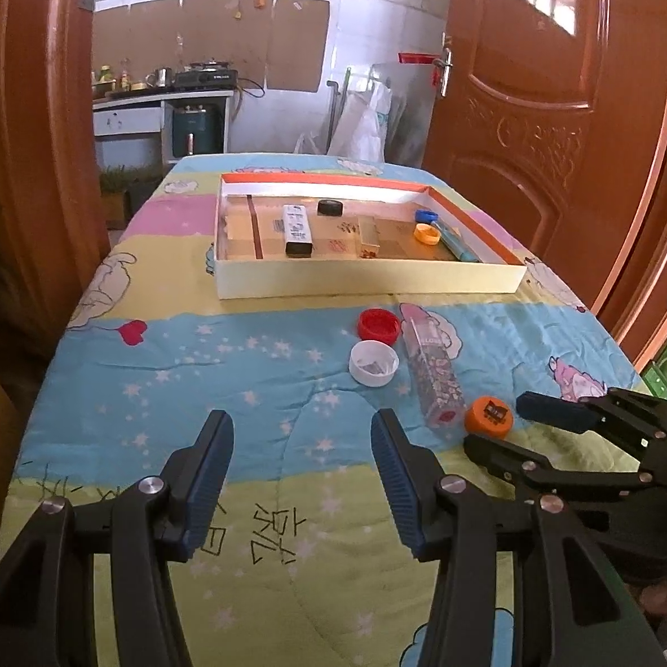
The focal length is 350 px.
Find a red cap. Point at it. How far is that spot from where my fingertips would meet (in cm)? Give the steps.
Where the fingertips would meet: pixel (303, 418), depth ≈ 13.1 cm
Red cap: pixel (378, 324), depth ≈ 24.4 cm
Forward = object depth − fingertip depth = 24.4 − 13.1 = 11.3 cm
Right of the fingertips ≈ 5.3 cm
Down from the fingertips ≈ -3.7 cm
Total distance = √(forward² + right² + down²) = √(11.3² + 5.3² + (-3.7)²) = 13.0 cm
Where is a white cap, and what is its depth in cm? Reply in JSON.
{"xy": [371, 360], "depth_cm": 21.3}
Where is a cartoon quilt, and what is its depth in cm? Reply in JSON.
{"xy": [303, 574], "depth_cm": 12.1}
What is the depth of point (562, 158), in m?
0.524
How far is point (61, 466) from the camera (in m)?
0.135
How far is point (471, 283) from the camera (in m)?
0.294
